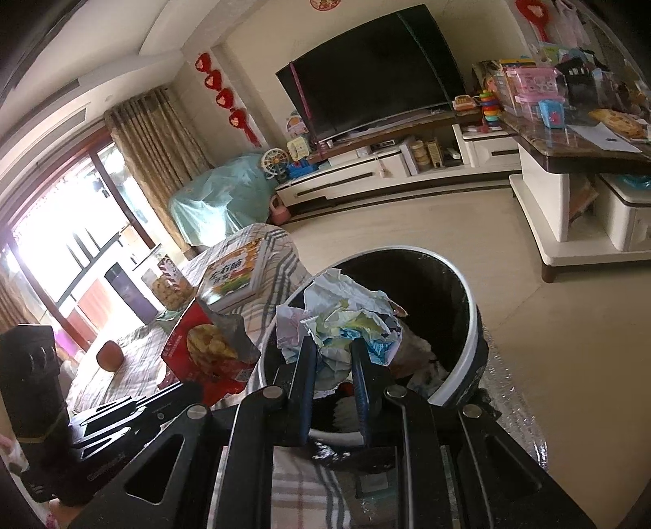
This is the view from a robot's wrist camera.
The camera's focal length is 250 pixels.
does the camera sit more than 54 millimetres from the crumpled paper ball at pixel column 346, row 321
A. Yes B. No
A
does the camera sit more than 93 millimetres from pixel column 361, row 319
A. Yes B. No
A
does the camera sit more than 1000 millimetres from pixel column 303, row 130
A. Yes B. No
A
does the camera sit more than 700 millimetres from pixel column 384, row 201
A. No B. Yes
B
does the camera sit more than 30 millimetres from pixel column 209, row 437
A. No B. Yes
B
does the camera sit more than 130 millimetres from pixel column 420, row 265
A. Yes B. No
A
